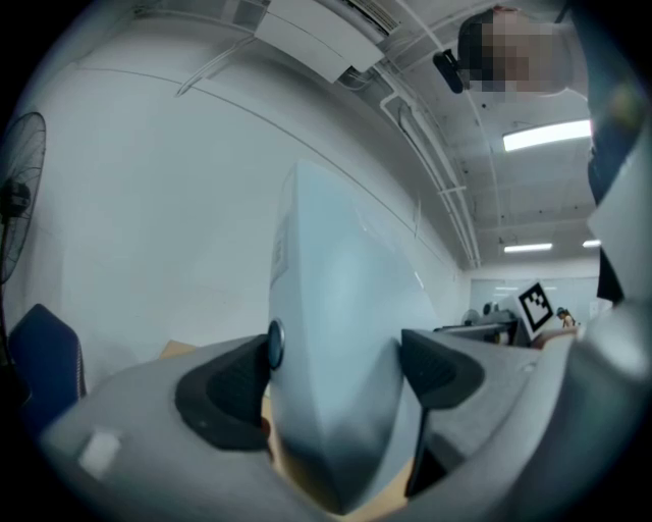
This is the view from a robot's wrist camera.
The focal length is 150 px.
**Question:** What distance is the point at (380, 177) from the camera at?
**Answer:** 63.5 in

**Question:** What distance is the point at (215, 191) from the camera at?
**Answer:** 27.3 in

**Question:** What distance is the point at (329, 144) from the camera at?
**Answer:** 46.6 in

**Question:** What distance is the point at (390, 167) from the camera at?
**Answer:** 70.3 in

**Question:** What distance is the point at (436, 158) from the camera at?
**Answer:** 58.0 in

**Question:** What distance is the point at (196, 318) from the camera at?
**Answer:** 24.3 in

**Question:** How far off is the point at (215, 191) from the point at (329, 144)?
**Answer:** 40.4 in

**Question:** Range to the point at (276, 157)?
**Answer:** 35.6 in

